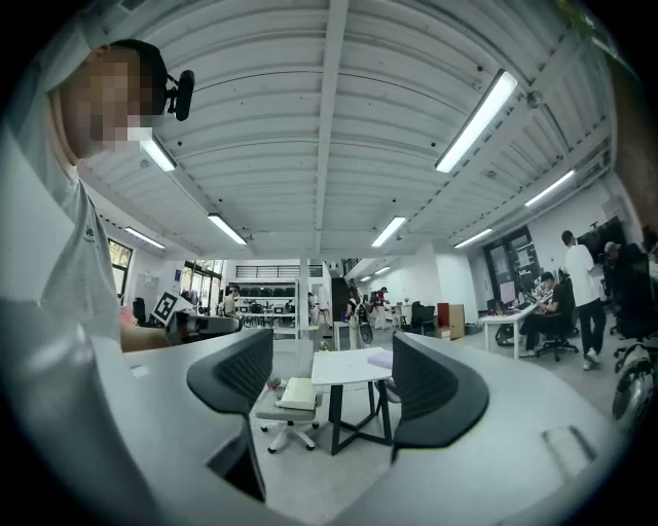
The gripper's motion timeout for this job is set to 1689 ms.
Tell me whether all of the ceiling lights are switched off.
No, the long ceiling lights are glowing.

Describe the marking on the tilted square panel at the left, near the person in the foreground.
It has a black-and-white square marker pattern, like a fiducial tag.

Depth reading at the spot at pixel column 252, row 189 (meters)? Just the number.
2.19

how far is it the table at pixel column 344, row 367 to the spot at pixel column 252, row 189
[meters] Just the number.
2.60

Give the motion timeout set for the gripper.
1689 ms

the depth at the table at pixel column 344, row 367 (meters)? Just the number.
1.06

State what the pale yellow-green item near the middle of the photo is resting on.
It is resting on the seat of a light-coloured swivel chair.

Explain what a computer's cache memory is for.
It keeps frequently used data close to the processor so it can be accessed faster.

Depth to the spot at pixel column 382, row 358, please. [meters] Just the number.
1.09

